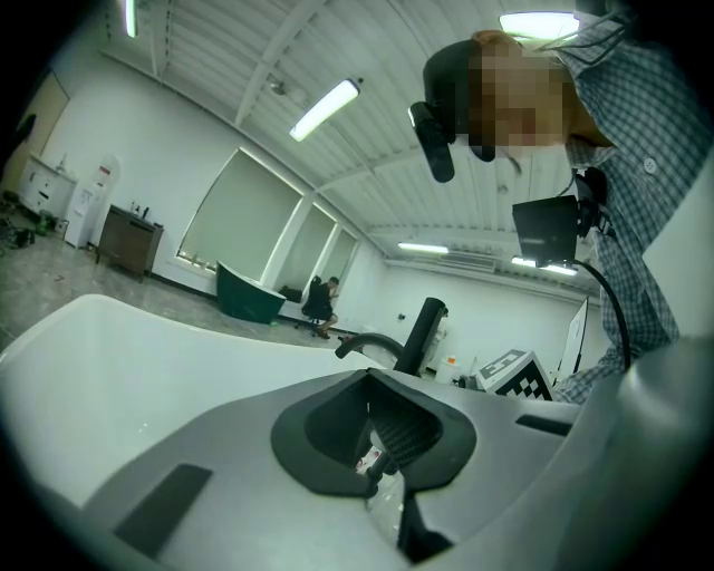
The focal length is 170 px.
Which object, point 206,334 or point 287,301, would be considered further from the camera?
point 287,301

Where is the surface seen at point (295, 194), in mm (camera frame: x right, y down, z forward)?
(-1396, -1903, 3155)

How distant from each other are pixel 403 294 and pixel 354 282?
1494 millimetres

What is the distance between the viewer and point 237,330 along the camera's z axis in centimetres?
185.8

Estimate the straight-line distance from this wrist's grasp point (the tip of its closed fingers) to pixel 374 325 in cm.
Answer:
510.3

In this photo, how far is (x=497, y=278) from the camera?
10.735 feet

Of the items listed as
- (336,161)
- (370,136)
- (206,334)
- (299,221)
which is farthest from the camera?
(299,221)

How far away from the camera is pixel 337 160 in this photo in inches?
97.50

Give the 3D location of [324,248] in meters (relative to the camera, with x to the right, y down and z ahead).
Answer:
(-0.879, -0.866, 3.843)

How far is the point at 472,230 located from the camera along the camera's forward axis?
2.796m

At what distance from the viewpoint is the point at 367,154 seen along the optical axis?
2190mm

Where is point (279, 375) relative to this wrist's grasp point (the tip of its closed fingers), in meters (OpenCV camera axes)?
(-0.426, 0.407, 0.638)

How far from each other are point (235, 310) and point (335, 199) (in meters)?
2.900

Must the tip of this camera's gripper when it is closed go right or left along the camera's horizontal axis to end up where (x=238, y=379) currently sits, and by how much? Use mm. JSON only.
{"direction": "left", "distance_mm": 535}

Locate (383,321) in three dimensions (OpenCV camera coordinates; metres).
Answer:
(0.647, 1.104, 4.946)

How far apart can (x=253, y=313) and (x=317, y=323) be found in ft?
4.673

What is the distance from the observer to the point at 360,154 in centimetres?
222.6

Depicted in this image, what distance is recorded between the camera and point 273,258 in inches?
122.01

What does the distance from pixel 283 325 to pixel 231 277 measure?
4.564 feet

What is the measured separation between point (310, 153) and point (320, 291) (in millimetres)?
2586

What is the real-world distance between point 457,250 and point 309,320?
12.877 ft

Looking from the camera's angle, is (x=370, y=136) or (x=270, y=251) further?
(x=270, y=251)

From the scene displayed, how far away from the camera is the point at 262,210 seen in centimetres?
279.6

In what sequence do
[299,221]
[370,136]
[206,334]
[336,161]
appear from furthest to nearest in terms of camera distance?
[299,221], [336,161], [370,136], [206,334]

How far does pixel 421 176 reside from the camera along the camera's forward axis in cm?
222.8

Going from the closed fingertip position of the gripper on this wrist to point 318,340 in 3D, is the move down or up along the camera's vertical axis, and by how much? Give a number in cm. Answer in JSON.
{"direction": "down", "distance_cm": 101.4}
